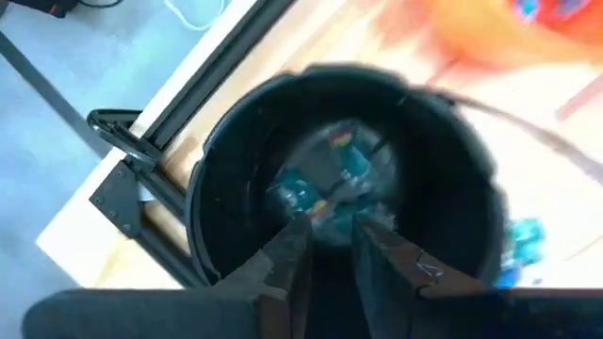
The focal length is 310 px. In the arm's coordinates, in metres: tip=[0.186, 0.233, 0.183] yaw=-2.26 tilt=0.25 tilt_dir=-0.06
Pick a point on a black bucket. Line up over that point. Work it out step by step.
Black bucket: at (445, 201)
Where the gripper would land: (344, 165)
Gap right in the picture: about 0.074 m
Gap up in the picture: about -0.018 m
Picture right, in the arm's axes = (cos(yaw), sin(yaw)) = (cos(-2.26), sin(-2.26)) = (-0.636, -0.772)
Picture up, in the arm's axes = (-sin(yaw), cos(yaw)) = (0.772, -0.636)
Move = gap right * picture right + gap up * picture up = 0.074 * (-0.636, -0.772) + (-0.018) * (0.772, -0.636) = (-0.061, -0.046) m
New position = tip + move = (0.186, 0.233) + (-0.061, -0.046) = (0.125, 0.187) m
Distance to move = sqrt((-0.061)^2 + (-0.046)^2) = 0.076 m
Lined up before moving (within 0.02 m)? 0.076 >= 0.02, so no
